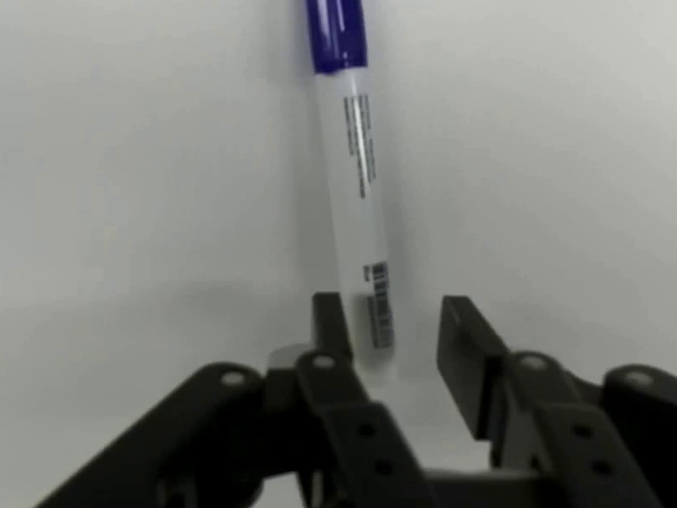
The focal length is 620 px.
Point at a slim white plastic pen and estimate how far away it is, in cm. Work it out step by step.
Position in the image: (353, 168)
Endpoints: (326, 164), (375, 159)
Size in the image = √((375 − 326)² + (164 − 159)²) = 49 px
Actual size ≈ 1.4 cm
Depth = focal length × actual size ÷ size in the image = 620 × 1.4 ÷ 49 = 17.7 cm
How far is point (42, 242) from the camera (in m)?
0.193
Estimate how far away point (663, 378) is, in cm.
12.0
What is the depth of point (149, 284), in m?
0.198
